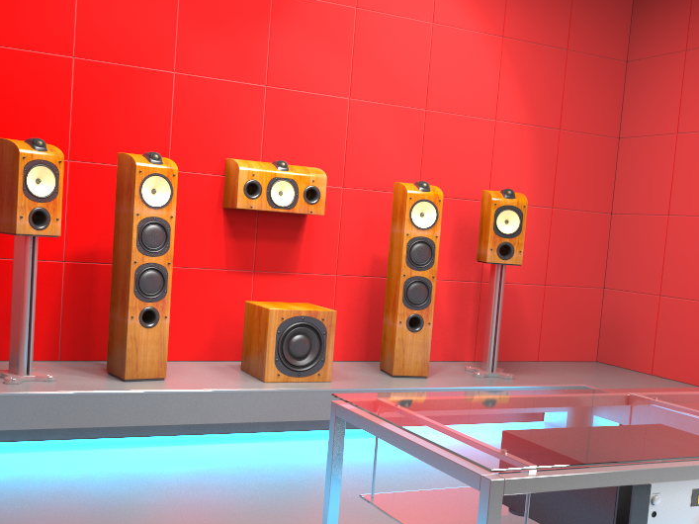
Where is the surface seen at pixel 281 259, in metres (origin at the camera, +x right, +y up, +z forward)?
(-0.38, 0.01, 4.87)

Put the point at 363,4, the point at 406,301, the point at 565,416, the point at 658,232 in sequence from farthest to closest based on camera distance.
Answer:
the point at 658,232
the point at 363,4
the point at 406,301
the point at 565,416

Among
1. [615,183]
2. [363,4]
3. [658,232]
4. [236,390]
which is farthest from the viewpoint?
[615,183]

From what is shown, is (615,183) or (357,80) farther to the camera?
(615,183)

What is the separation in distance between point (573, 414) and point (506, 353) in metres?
3.93

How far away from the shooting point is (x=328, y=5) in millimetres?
4894

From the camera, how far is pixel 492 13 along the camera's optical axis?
5366mm

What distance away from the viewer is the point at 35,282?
3.83 m

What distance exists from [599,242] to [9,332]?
372 cm

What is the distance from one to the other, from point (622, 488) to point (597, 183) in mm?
4608

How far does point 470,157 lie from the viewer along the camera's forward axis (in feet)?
17.6

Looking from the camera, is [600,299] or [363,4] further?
[600,299]

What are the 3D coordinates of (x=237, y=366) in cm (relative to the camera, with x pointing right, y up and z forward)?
(-59, -55, 463)

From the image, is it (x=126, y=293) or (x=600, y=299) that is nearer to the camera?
(x=126, y=293)

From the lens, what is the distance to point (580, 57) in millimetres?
5684

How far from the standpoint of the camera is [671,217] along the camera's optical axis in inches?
213

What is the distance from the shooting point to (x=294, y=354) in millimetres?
4277

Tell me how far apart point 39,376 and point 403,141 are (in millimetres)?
2454

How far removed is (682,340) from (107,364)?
3358 mm

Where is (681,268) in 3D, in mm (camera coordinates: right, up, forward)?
(2012, -40, 5323)

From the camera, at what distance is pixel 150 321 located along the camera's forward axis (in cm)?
404

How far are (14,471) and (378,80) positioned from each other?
2.91 m

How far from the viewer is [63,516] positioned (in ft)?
9.42
